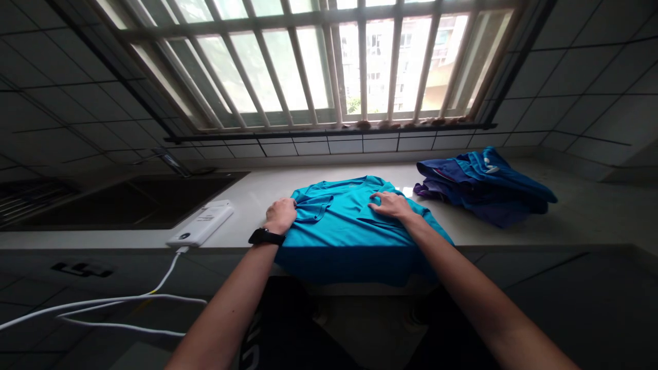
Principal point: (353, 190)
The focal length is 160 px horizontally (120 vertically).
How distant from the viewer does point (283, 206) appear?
386 mm

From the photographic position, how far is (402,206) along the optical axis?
0.399m

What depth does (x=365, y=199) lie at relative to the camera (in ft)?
1.619

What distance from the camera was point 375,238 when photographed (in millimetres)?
360

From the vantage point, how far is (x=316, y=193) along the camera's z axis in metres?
0.524

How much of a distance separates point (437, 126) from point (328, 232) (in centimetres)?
65.1

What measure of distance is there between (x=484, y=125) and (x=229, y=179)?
1113 mm

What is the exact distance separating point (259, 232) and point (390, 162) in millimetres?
645

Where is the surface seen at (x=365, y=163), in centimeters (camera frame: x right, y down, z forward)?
(5.6, -16.9, 77.3)

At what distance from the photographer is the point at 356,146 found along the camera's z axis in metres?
0.703

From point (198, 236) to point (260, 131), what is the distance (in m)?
0.545

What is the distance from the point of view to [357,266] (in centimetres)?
44.1

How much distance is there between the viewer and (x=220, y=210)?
1.494 ft

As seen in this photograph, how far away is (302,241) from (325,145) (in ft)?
1.748

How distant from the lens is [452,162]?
463 millimetres

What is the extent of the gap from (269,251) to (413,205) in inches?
14.03

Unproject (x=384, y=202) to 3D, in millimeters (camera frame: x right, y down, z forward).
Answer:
(79, 42, 421)

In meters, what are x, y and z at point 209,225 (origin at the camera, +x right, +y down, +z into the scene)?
(-0.357, 0.118, 0.401)
